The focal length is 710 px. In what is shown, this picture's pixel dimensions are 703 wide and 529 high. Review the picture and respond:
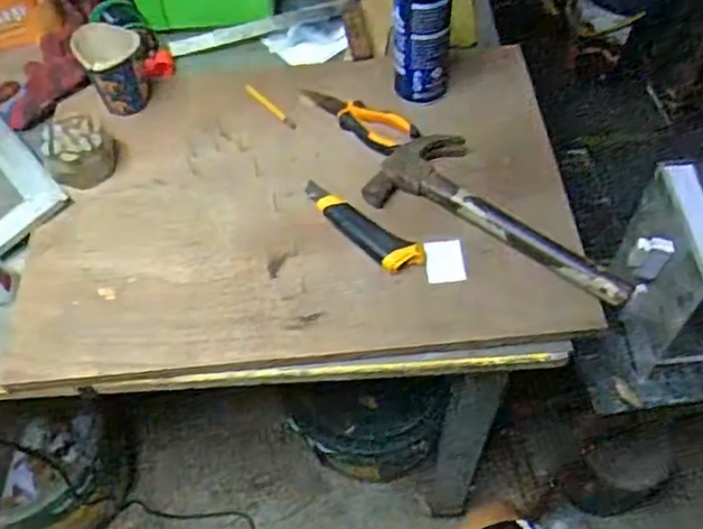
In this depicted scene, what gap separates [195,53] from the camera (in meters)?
0.957

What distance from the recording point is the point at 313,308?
2.378 ft

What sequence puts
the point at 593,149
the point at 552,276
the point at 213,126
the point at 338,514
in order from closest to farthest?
the point at 552,276 → the point at 213,126 → the point at 593,149 → the point at 338,514

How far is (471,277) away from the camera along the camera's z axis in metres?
0.732

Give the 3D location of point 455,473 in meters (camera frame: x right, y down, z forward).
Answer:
(0.170, 0.343, 1.166)

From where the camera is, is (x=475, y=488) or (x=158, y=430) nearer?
(x=475, y=488)

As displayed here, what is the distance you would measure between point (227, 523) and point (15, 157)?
32.15 inches

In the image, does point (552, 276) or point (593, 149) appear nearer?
point (552, 276)

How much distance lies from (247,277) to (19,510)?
2.908ft

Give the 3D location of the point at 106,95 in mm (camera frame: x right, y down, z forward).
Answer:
(-300, -206, 870)

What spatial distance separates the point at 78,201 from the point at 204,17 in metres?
0.316

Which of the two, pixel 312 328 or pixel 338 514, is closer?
pixel 312 328

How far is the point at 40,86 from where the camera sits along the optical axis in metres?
0.932

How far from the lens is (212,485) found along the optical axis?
4.466ft

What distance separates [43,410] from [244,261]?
811mm

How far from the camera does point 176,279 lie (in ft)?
2.461

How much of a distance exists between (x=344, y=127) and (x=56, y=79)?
0.396 meters

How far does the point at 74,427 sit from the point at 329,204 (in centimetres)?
84.6

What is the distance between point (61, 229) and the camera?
0.779 metres

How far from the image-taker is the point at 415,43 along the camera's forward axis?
2.615ft

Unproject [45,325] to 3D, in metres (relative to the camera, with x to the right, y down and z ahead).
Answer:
(-0.309, 0.062, 0.717)

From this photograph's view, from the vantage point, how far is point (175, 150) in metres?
0.847

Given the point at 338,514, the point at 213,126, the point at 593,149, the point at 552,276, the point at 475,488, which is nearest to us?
the point at 552,276
